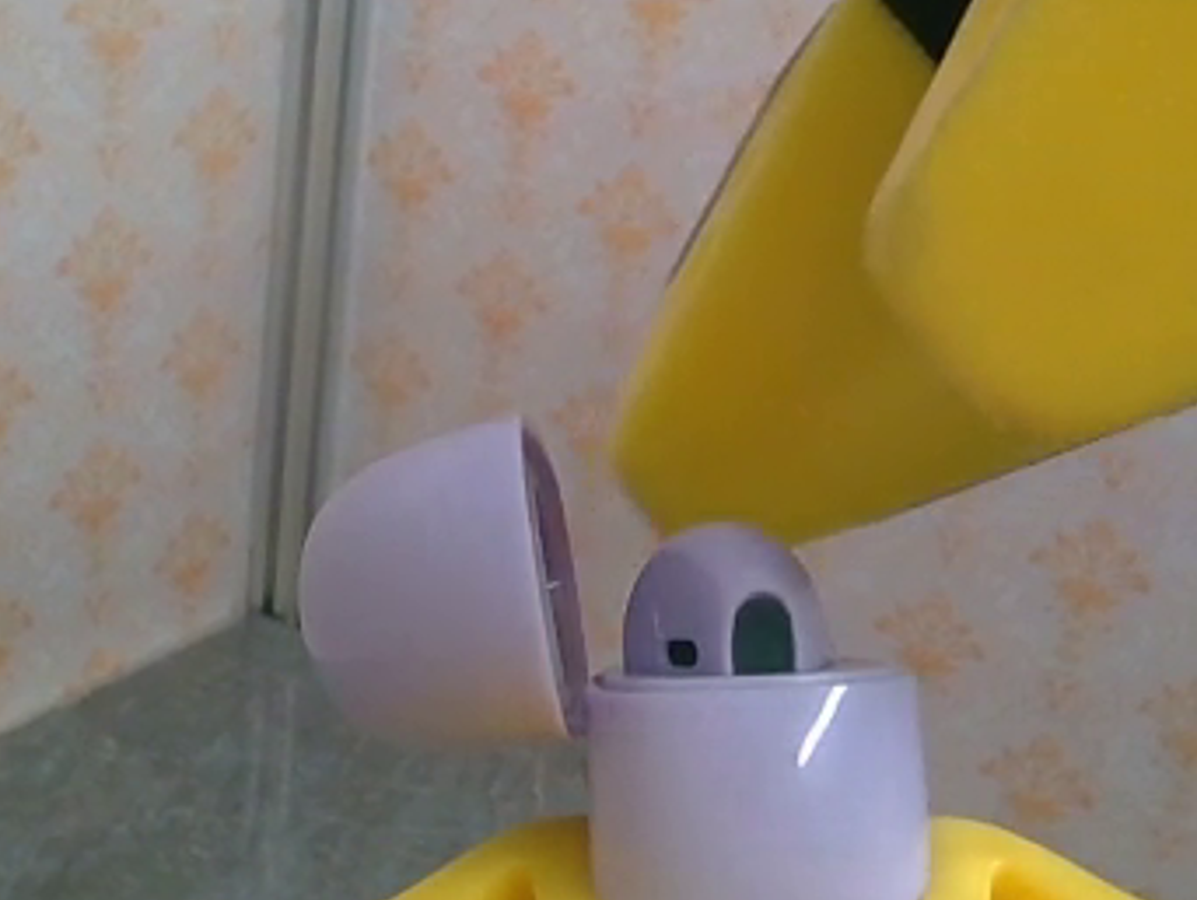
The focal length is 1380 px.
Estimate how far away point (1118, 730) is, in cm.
70.0
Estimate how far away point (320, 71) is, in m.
0.778
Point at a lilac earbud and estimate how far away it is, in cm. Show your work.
Location: (719, 604)
Edges: (631, 600), (817, 600)
Apparent size = 817 - 631 = 186 px
Actual size ≈ 1.1 cm
Depth = focal length × actual size / apparent size = 1380 × 1.1 / 186 = 8.2 cm
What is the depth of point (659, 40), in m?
0.725
